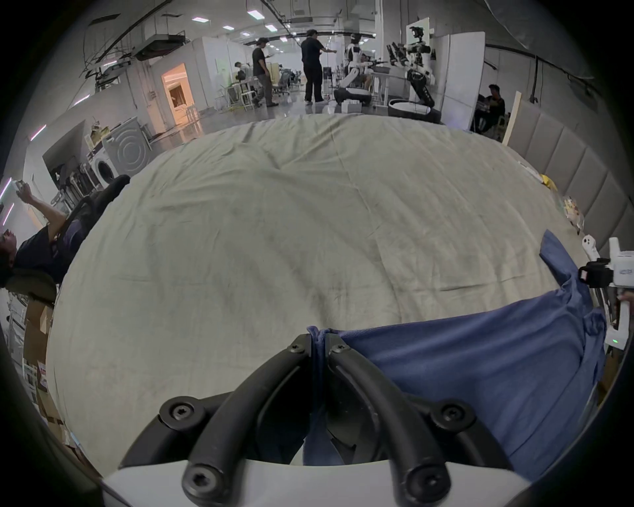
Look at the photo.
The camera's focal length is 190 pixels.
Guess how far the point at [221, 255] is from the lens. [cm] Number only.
21.3
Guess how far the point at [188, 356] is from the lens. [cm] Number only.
14.1
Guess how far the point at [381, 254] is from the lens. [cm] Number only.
20.1
